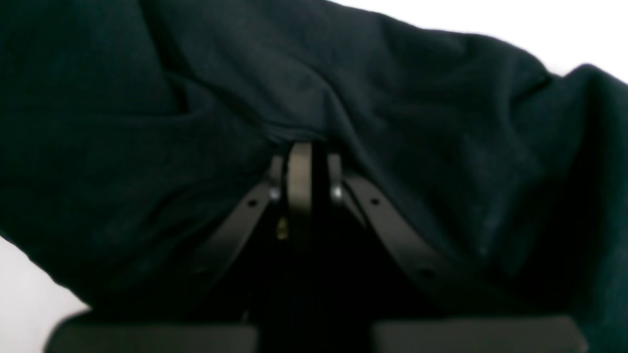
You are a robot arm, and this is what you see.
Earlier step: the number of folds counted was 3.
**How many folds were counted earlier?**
There were 3 folds counted earlier.

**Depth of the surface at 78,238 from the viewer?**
112 millimetres

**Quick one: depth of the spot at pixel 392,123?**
119 millimetres

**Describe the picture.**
A close-up shows crumpled dark fabric on a white surface, with dark gripper parts reaching in from the bottom edge.

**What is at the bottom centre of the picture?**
It is a dark gripper, seen up close and out of focus.

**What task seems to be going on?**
The gripper seems to be handling a piece of dark cloth.

